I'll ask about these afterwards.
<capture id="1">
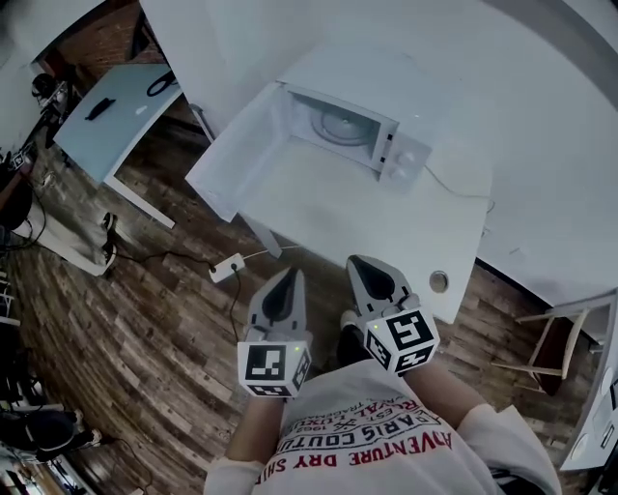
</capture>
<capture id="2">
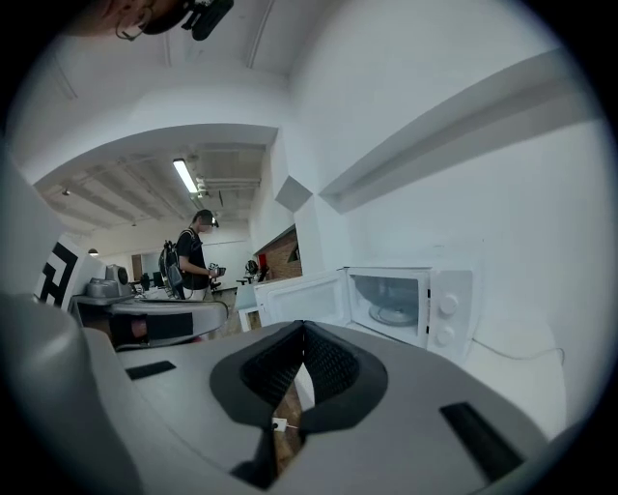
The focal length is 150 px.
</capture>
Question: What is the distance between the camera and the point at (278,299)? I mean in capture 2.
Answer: roughly 46.2 cm

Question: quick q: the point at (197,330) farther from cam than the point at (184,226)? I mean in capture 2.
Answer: no

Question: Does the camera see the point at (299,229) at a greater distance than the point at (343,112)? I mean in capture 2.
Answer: yes

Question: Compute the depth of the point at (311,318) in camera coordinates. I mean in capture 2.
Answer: roughly 50.9 cm

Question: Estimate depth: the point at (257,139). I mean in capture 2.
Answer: roughly 109.4 cm

